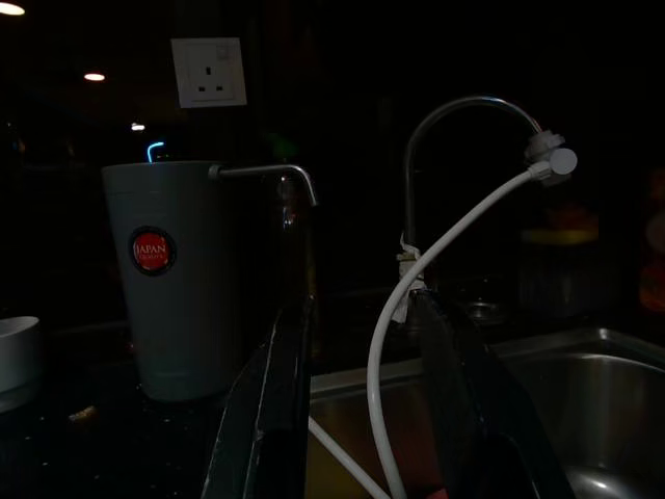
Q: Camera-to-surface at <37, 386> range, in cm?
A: 43.9
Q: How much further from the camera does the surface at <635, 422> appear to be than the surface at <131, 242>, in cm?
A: 9.7
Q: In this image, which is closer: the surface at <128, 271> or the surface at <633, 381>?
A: surface at <128, 271>
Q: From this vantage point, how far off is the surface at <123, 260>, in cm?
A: 40.1
